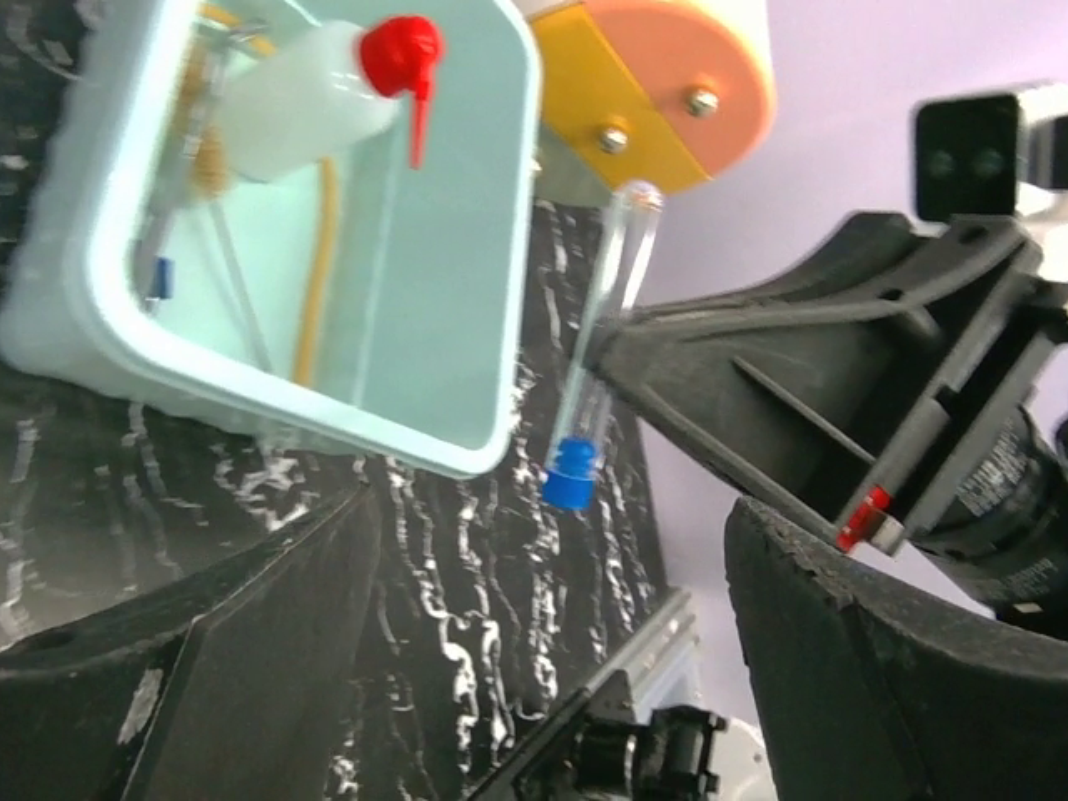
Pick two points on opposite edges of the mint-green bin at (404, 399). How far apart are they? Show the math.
True size ≈ 23.6 cm
Edges: (33, 200), (527, 242)
Size in the image = √((527 − 33)² + (242 − 200)²) = 496 px
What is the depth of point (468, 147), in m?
0.450
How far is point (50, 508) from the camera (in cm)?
32.4
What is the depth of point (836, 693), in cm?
8.7
